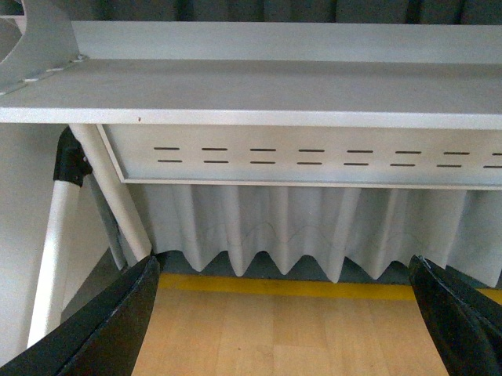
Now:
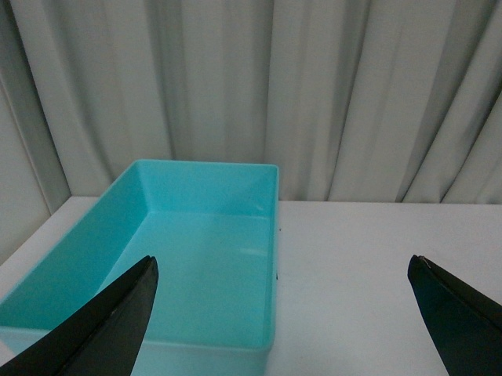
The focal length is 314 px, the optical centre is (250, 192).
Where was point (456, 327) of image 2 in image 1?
on the gripper
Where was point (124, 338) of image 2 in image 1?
on the gripper
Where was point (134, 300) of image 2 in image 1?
on the gripper
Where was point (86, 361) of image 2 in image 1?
on the gripper
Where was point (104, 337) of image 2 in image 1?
on the gripper
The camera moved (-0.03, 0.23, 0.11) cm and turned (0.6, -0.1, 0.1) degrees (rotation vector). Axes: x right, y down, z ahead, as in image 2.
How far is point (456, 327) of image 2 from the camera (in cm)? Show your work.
In image 1: it moves with the camera, so can't triangulate
Depth by eye ≈ 8.0 cm
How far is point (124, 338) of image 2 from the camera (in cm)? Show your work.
In image 1: it moves with the camera, so can't triangulate
Depth by eye ≈ 7.9 cm
